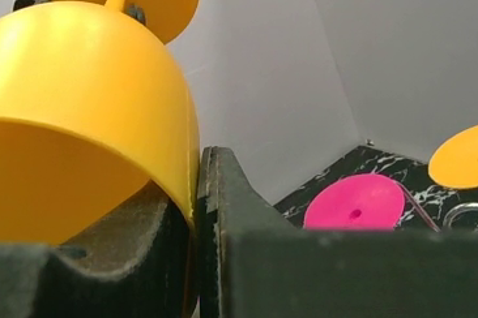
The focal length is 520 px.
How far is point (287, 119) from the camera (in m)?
1.082
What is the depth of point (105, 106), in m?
0.098
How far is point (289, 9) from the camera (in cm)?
104.9
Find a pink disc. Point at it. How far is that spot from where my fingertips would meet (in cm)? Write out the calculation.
Where the fingertips would meet: at (198, 154), depth ~ 14.9 cm
Pink disc: at (363, 201), depth ~ 37.8 cm
Forward = object depth - fingertip depth = 37.8 - 14.9 = 22.9 cm
Right of the fingertips ~ 10.9 cm
Down from the fingertips ~ 6.1 cm
Straight-line distance = sqrt(forward**2 + right**2 + down**2) = sqrt(22.9**2 + 10.9**2 + 6.1**2) = 26.1 cm
